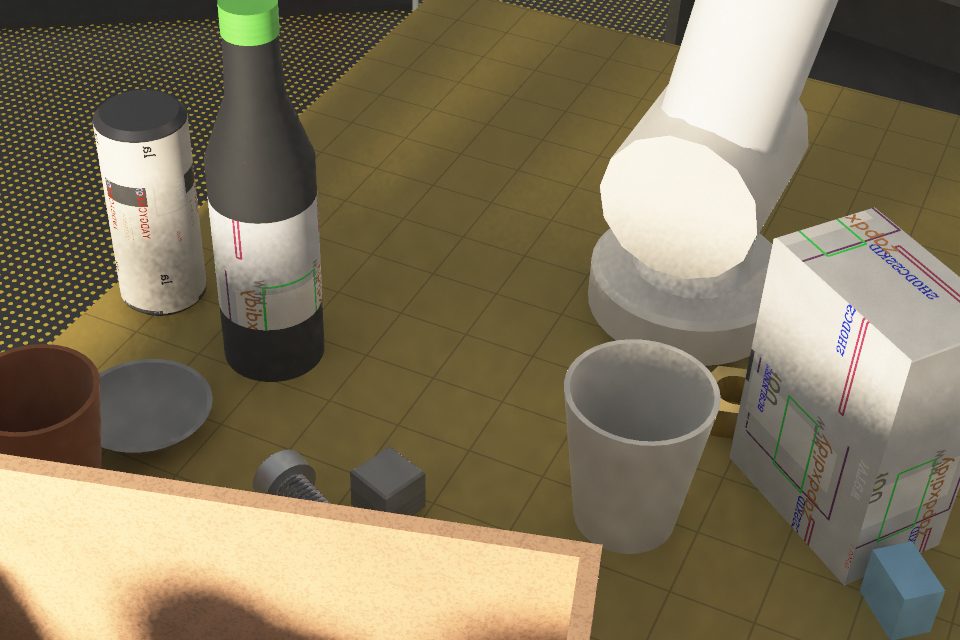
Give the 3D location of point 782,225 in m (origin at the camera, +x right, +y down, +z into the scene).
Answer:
(0.207, -0.065, 0.983)

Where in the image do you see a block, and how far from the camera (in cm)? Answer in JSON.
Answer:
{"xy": [388, 484], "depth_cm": 74.6}

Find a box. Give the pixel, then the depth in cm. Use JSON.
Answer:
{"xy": [854, 390], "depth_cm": 68.5}

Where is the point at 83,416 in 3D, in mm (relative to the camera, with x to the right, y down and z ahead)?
(-193, 47, 700)

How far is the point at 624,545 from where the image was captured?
2.450ft

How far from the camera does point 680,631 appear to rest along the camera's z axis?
0.714m

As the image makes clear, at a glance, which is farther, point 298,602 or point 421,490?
point 421,490

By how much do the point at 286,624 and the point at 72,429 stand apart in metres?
0.180

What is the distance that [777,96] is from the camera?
770 mm

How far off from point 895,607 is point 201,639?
33.7 centimetres

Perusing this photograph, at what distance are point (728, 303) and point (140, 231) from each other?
1.151 ft

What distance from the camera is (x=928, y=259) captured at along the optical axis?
700 mm

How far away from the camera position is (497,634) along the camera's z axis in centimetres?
56.4

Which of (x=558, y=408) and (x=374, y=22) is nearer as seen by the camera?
(x=558, y=408)

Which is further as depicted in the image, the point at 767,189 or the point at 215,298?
the point at 215,298

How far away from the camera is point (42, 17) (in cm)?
254.1

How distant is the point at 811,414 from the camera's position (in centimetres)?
72.3

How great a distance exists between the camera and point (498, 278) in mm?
928

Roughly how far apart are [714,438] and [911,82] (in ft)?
4.418
